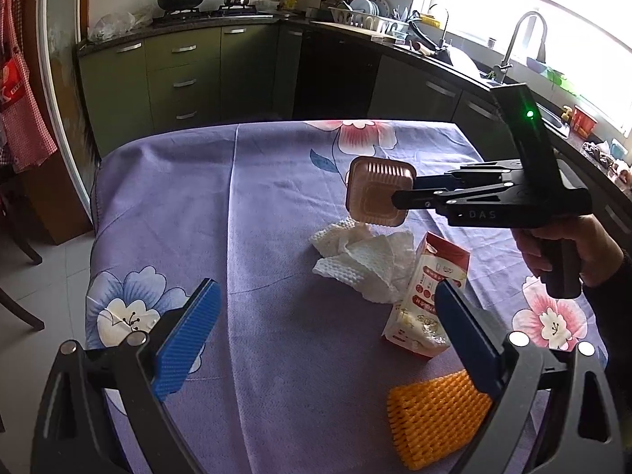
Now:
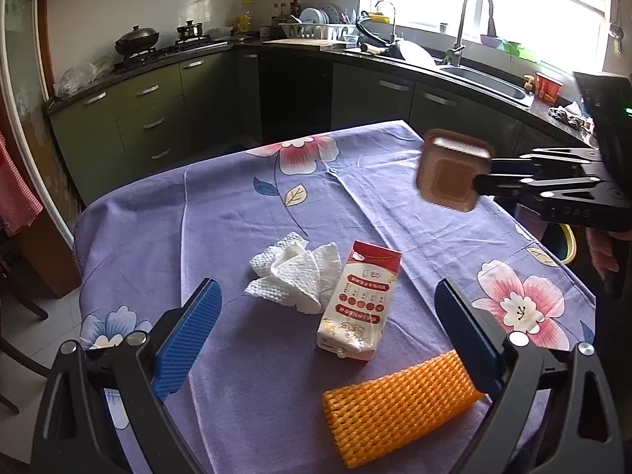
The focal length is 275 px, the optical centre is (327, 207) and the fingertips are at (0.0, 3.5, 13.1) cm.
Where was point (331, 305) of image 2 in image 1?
[408, 295]
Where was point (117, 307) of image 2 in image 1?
[141, 267]
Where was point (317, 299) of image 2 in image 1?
[391, 287]
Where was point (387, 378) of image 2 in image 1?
[453, 376]
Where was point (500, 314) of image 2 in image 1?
[538, 327]
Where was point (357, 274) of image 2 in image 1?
[431, 266]
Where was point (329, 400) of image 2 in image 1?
[400, 397]
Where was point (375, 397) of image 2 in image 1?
[444, 396]
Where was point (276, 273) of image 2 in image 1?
[350, 253]
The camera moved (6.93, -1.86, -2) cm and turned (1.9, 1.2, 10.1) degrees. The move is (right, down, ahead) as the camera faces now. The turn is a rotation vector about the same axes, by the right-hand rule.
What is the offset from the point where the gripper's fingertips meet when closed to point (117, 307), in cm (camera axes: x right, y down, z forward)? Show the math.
Match in image 1: (141, 267)
Lens distortion: too large to triangulate
Depth by eye: about 22.9 cm
Right of the camera: about -23.8 cm
Down from the camera: about 11.4 cm
From the fingertips = (right, down, depth) - fingertips = (-23.8, 11.4, 22.9) - (0.0, 3.5, 13.1) = (-23.8, 7.9, 9.8) cm
Between the fingers? no
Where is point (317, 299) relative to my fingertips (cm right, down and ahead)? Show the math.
Match in image 1: (391, 287)
Lens distortion: small
Corrected for the turn = (391, 287) rotated by (-1.9, -1.2, -10.1) degrees = (399, 284)
Disparity in x = 399 - 317 = 82 px
Pixels from centre = 399 - 327 = 72 px
Depth = (focal length * move right - pixels from centre * move ahead) / disparity = (275 * 6.93 - 72 * (-2)) / 82 = (1905.75 - (-144)) / 82 = 2049.75 / 82 = 25.0 cm
Right of the camera: about -0.9 cm
Down from the camera: about 8.7 cm
From the fingertips = (right, down, depth) - fingertips = (-0.9, 8.7, 25.0) - (0.0, 3.5, 13.1) = (-0.9, 5.2, 11.9) cm
Between the fingers? no
